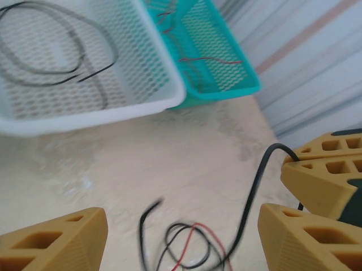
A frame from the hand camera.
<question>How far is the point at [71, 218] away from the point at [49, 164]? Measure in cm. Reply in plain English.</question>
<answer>The straight-line distance between the point at [71, 218] and the point at [49, 164] is 25.4 centimeters.</answer>
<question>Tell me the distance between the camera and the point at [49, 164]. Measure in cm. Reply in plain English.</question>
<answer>From where the picture was taken, the point at [49, 164] is about 29.5 centimeters away.</answer>
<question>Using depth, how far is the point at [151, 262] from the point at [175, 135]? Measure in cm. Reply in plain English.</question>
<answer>The distance of the point at [151, 262] from the point at [175, 135] is about 22.7 centimeters.</answer>
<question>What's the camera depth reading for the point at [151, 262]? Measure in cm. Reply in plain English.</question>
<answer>From the lens, the point at [151, 262] is about 31.5 centimeters away.</answer>
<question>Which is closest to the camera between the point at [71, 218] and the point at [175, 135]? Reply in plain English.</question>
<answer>The nearer to the camera, of the point at [71, 218] and the point at [175, 135], is the point at [71, 218].</answer>
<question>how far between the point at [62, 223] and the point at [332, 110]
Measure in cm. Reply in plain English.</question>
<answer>The segment joining the point at [62, 223] and the point at [332, 110] has a length of 73.4 centimeters.</answer>
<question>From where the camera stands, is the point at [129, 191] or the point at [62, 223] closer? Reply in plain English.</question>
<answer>Of the point at [129, 191] and the point at [62, 223], the lower depth value goes to the point at [62, 223].</answer>
